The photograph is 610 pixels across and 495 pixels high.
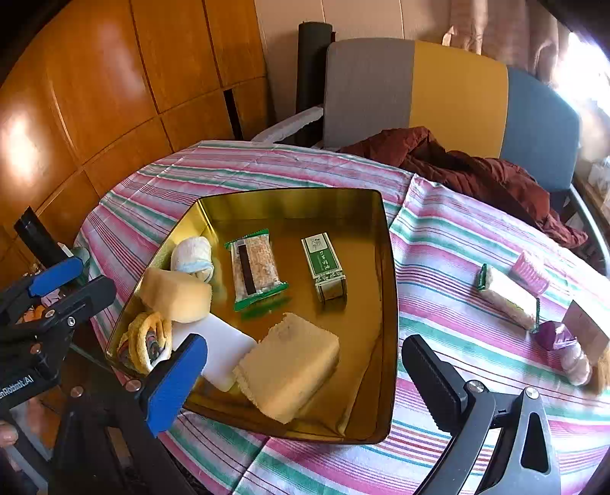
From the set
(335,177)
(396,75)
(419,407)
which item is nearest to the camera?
(419,407)

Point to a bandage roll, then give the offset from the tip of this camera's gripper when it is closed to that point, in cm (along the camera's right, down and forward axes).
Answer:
[193, 254], offset (-13.4, -5.1, 13.0)

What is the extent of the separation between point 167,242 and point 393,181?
1.244 feet

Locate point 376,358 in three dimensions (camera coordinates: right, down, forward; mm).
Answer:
(68, 86, 200)

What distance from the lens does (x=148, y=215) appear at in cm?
43.1

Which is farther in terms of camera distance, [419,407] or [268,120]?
[268,120]

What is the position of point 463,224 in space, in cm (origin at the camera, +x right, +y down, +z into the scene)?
(24.9, -6.7, 30.1)

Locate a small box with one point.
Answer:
(587, 329)

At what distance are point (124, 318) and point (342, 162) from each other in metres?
0.46

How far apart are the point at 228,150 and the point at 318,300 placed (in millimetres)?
547

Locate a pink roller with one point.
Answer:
(530,270)

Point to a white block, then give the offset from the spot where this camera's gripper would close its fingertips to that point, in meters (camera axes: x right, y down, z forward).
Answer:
[221, 347], offset (-0.076, 0.037, 0.067)

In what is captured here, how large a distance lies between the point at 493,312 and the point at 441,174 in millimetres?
332

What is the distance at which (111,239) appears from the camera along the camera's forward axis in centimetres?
40.2

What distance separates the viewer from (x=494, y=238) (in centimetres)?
27.6

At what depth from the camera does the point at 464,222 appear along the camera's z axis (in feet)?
0.99

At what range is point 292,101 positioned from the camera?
1.15m

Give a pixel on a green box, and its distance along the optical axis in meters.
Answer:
[326,266], 0.235 meters

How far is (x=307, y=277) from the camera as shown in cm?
27.1

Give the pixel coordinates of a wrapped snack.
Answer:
[509, 297]

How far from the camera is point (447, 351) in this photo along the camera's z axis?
0.625 ft

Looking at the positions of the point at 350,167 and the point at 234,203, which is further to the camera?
the point at 350,167

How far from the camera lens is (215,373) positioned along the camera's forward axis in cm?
18.0
